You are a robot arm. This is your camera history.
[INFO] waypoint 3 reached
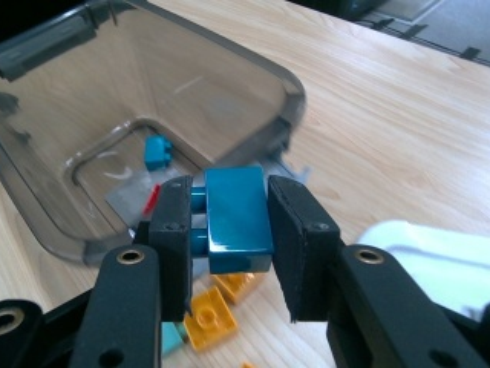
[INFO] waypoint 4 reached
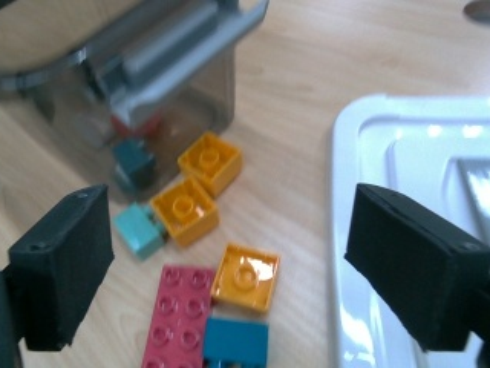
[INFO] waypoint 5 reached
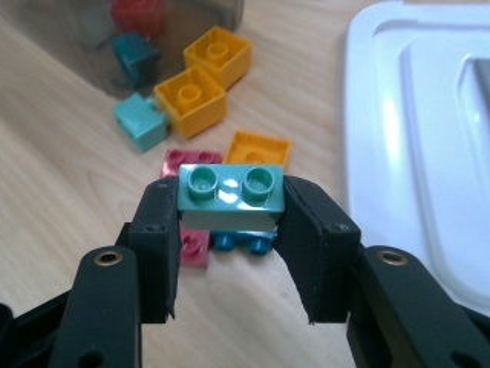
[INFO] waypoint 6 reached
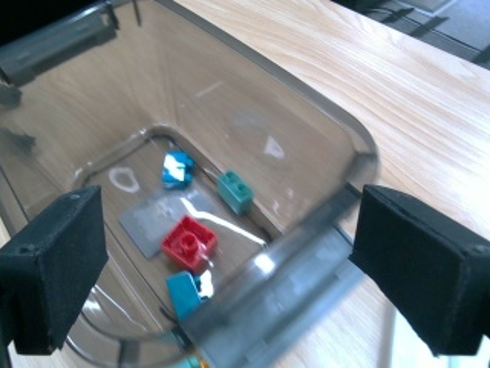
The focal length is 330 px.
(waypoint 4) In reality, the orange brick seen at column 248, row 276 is 3.2 cm wide.
